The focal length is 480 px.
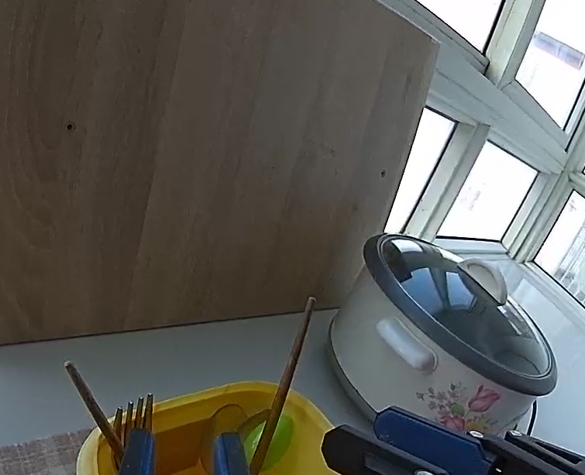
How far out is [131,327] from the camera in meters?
0.463

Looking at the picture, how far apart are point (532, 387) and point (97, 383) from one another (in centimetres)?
41.9

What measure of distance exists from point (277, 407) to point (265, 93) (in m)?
0.314

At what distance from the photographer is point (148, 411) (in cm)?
21.1

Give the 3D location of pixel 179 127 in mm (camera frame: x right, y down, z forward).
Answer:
(-96, -100, 410)

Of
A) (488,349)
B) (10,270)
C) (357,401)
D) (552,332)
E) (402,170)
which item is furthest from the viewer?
(552,332)

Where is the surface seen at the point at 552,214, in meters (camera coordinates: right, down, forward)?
(0.907, -0.118, 1.485)

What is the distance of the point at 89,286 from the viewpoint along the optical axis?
41.1 centimetres

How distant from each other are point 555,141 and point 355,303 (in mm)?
1087

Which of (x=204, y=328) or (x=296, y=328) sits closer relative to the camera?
(x=204, y=328)

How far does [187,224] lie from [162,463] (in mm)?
258

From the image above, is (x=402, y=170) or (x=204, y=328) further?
(x=402, y=170)

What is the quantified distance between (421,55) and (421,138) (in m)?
0.327

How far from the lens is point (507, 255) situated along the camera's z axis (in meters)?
1.548

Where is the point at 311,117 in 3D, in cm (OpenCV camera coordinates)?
(2.4, -13.0, 51.0)

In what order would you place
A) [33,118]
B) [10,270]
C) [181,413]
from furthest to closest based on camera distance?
[10,270]
[33,118]
[181,413]

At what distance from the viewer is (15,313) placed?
36.6 cm

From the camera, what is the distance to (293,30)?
1.475 ft

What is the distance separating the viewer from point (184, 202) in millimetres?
447

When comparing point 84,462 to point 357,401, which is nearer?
point 84,462

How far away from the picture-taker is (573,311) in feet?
4.641

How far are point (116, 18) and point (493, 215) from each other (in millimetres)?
1311

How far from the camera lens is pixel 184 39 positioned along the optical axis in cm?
37.9
